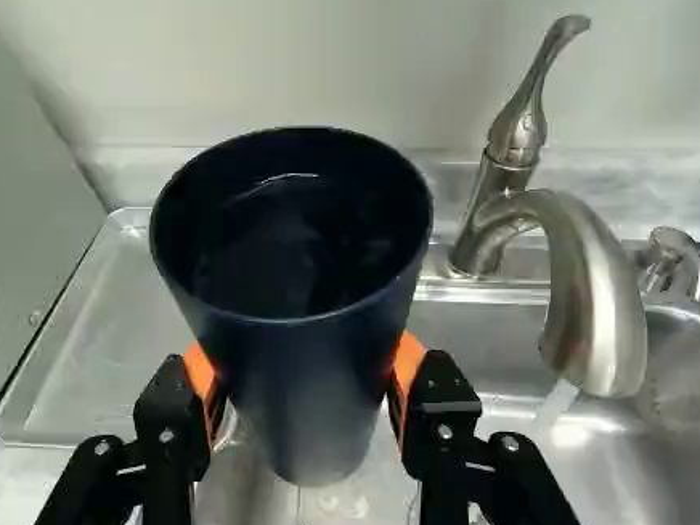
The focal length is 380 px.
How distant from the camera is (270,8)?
14.73 inches

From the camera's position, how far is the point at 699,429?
1.615 feet

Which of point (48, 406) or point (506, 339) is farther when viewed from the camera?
point (506, 339)

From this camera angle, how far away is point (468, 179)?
0.494m

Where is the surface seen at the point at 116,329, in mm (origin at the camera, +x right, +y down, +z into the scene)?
(-273, 80, 420)

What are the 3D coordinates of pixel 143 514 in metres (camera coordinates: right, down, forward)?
(-0.054, 0.066, 0.094)

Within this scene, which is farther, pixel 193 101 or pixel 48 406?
pixel 193 101

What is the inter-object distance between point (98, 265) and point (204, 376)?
0.418m

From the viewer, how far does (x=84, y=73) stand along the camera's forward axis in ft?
1.374

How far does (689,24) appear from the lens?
39.1 cm

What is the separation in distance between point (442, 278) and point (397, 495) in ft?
0.984

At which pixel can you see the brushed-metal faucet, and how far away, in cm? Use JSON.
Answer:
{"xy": [596, 301], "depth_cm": 22.2}

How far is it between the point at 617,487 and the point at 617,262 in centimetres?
46.1

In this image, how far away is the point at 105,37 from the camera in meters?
0.391

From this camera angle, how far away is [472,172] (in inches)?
19.23

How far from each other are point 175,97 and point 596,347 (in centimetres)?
47.3

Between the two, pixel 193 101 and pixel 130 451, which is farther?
pixel 193 101

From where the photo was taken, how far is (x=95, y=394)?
36.9 cm
